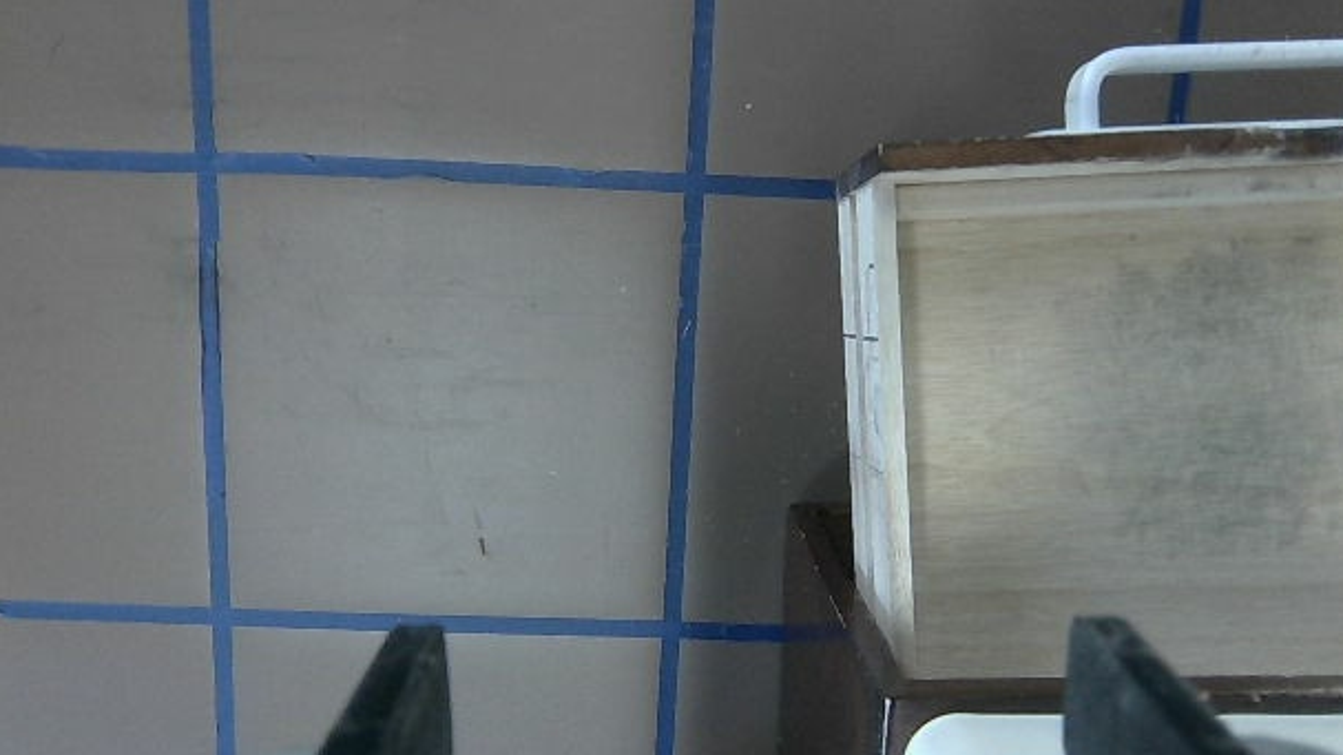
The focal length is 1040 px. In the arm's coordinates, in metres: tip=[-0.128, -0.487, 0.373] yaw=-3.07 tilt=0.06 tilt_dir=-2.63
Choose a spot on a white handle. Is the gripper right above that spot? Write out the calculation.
White handle: pixel (1264, 52)
Spot straight below the gripper: (682, 325)
Gap right in the image ≈ 0.209 m
Gap up in the image ≈ 0.113 m
Image right, in the arm's axes = (cos(yaw), sin(yaw)) = (cos(-3.07), sin(-3.07)) = (-0.997, -0.072)
Image up, in the arm's axes = (-sin(yaw), cos(yaw)) = (0.072, -0.997)
Move = gap right · image right + gap up · image up = 0.209 · (-0.997, -0.072) + 0.113 · (0.072, -0.997) = (-0.200, -0.128) m
New position = tip + move = (-0.128, -0.487) + (-0.200, -0.128) = (-0.328, -0.615) m
Distance to move = √((-0.200)² + (-0.128)²) = 0.237 m
Lined up (within 0.02 m)? 0.237 ≥ 0.02, so no
